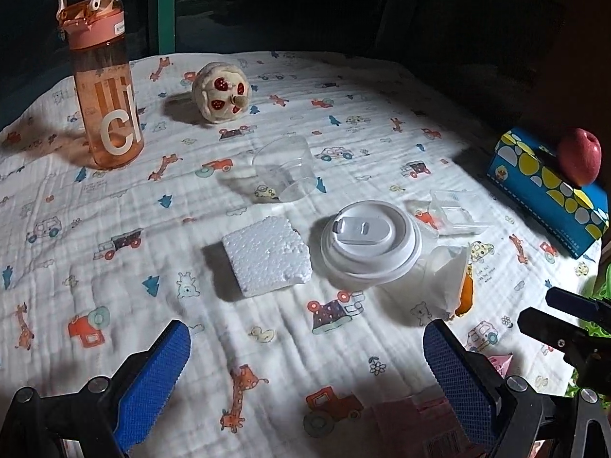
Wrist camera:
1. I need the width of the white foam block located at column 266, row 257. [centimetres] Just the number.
6.3
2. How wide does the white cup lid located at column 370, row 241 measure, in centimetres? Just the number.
9.3
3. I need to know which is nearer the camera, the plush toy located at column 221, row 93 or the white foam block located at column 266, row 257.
white foam block
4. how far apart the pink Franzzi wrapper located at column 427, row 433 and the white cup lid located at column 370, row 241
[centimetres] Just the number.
16.6
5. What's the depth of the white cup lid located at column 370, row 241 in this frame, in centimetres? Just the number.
25.5
